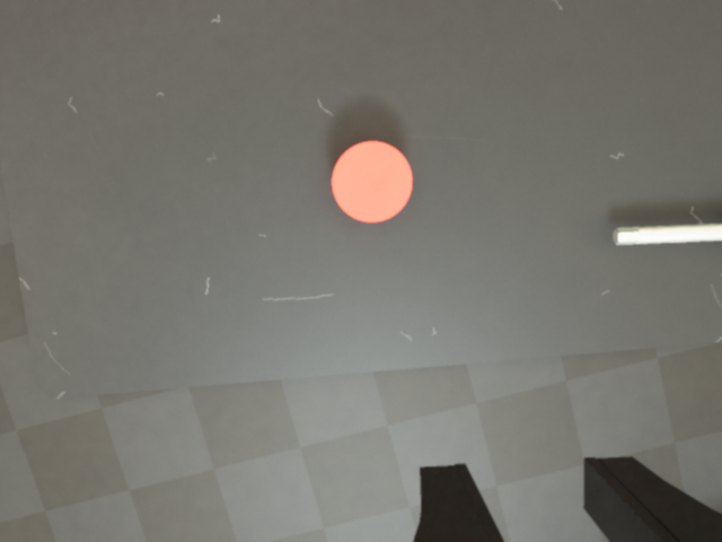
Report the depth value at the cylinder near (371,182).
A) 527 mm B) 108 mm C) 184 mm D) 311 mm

D) 311 mm

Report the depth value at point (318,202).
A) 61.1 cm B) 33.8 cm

B) 33.8 cm

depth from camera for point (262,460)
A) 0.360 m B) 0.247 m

A) 0.360 m

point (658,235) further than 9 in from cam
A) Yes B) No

A) Yes

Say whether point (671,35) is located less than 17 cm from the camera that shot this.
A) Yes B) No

B) No

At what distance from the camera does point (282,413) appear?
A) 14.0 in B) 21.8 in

A) 14.0 in

